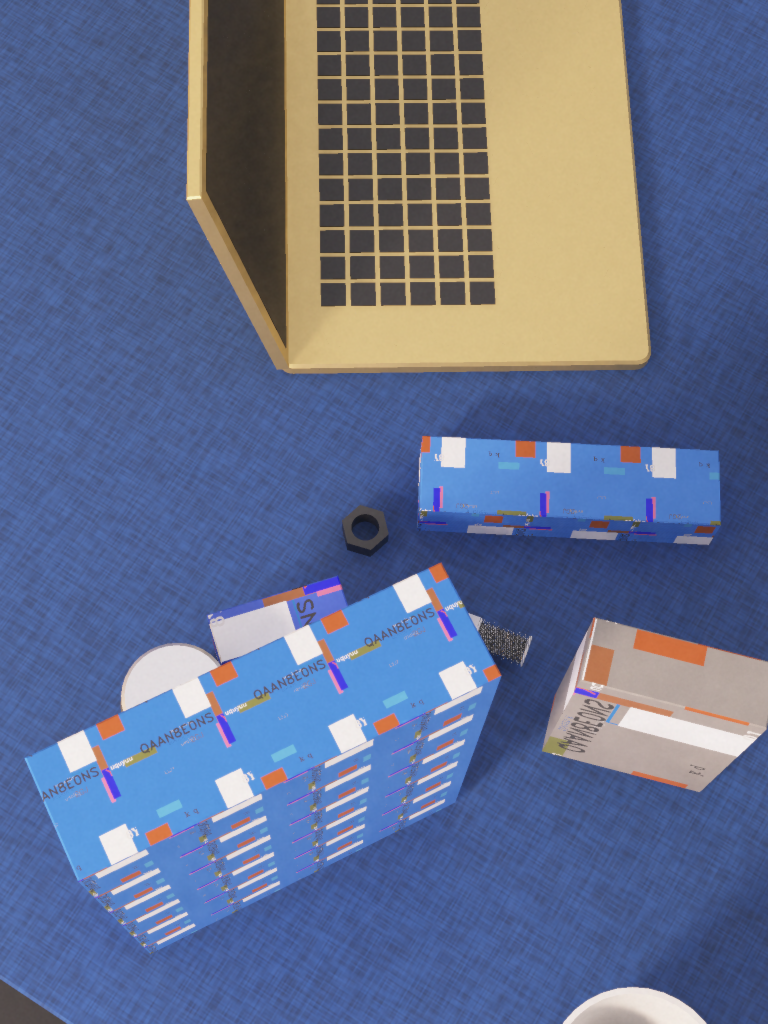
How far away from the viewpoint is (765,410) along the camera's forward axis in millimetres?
1091

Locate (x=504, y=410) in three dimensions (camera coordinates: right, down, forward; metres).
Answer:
(0.076, -0.064, 1.086)

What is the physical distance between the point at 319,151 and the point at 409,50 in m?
0.099

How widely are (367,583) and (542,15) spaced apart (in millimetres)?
419

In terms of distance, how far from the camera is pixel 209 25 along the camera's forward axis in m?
0.930

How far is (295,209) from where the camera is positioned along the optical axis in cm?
111.7

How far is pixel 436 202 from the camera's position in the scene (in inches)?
44.17

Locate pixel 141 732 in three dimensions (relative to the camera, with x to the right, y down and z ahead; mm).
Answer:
(-100, 91, 712)

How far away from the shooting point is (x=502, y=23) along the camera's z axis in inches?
46.08

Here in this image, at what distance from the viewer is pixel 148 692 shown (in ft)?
2.952

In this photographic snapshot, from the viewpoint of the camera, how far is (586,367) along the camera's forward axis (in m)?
1.091

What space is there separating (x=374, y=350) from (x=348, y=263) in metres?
0.063

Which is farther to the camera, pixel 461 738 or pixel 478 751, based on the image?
pixel 478 751

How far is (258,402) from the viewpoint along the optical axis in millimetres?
1083

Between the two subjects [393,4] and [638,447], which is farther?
[393,4]

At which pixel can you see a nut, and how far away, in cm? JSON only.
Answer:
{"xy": [365, 517], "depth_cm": 105.1}

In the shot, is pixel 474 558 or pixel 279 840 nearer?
pixel 279 840

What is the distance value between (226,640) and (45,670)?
14.0 centimetres
